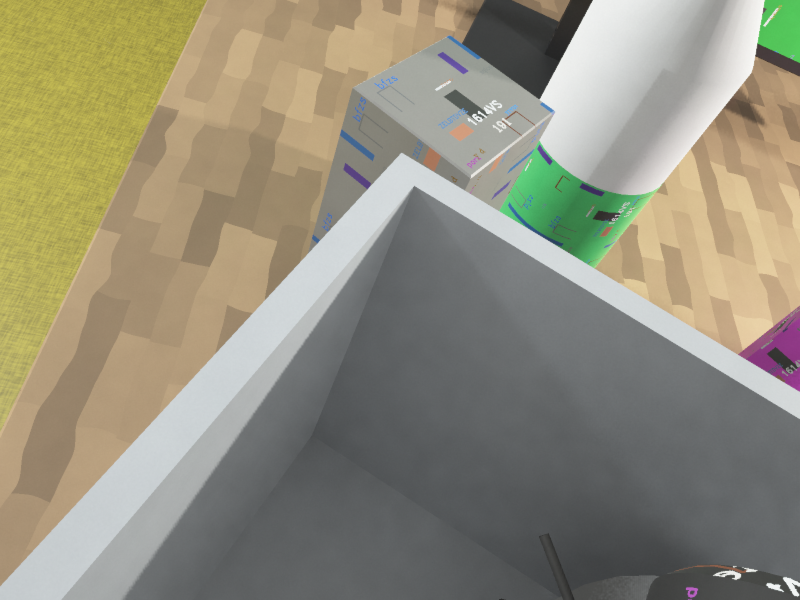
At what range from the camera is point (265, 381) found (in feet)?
0.701

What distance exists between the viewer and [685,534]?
1.026 feet

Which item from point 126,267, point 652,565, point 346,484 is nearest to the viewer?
point 652,565

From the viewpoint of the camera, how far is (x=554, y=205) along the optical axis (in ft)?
1.348

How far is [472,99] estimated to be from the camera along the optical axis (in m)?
0.315

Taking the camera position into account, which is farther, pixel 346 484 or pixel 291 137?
pixel 291 137

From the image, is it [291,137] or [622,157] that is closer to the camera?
[622,157]

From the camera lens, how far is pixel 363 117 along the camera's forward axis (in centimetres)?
30.4

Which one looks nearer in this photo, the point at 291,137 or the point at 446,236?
the point at 446,236

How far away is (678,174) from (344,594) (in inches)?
20.65

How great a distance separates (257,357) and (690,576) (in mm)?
135

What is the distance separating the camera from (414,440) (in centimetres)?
37.1

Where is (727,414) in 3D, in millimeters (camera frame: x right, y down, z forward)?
(119, 42, 255)

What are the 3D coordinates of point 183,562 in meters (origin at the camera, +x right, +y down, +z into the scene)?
(-0.082, 0.099, 0.265)

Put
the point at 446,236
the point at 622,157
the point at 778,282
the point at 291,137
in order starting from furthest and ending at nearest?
1. the point at 778,282
2. the point at 291,137
3. the point at 622,157
4. the point at 446,236

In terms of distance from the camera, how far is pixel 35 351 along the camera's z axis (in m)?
1.087

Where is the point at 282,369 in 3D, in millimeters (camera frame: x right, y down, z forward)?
(-38, 23, 227)

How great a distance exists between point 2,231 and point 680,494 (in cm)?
121.5

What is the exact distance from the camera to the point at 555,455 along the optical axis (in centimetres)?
32.1

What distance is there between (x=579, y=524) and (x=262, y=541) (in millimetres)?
168

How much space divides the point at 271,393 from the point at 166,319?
238mm

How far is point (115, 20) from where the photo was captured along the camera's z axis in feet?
5.194

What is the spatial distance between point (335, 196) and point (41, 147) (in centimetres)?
119.1
